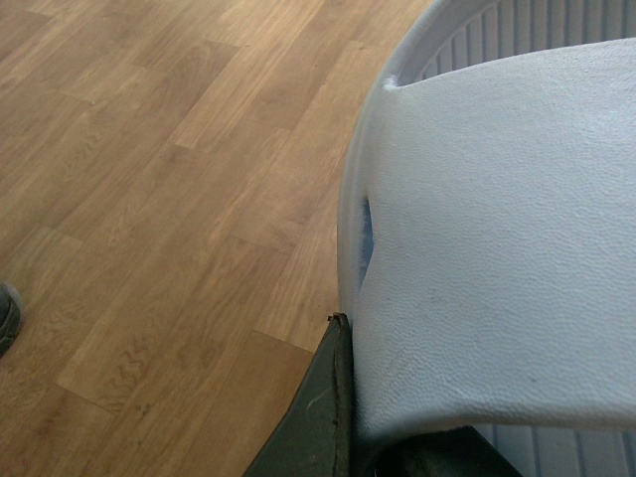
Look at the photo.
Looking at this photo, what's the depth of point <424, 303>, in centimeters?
6.4 centimeters
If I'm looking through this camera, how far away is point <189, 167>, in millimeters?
683 millimeters
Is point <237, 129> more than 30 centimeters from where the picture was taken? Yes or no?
yes
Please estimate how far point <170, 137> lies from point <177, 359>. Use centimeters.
40.7 centimeters
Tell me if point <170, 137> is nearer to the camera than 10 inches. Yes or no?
no
